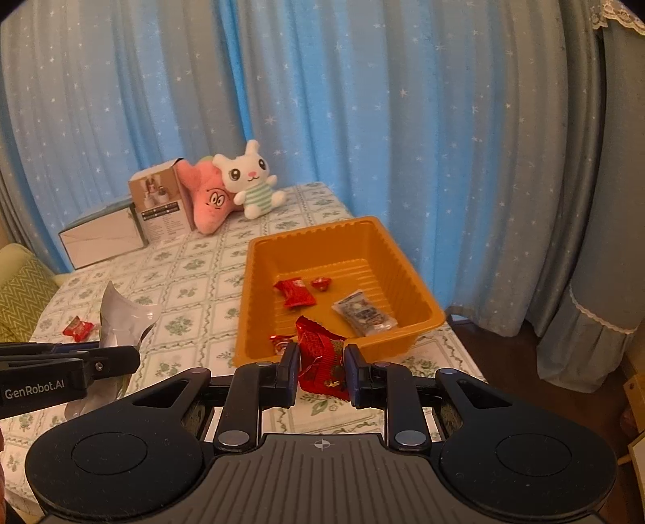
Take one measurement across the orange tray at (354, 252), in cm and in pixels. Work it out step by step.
Real size: about 22.0 cm
Edge pixels: (242, 293), (426, 287)
Apparent size = sqrt((426 - 242)^2 + (293 - 287)^2) = 184 px
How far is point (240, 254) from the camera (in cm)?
57.5
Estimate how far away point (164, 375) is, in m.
0.351
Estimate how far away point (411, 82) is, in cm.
70.1
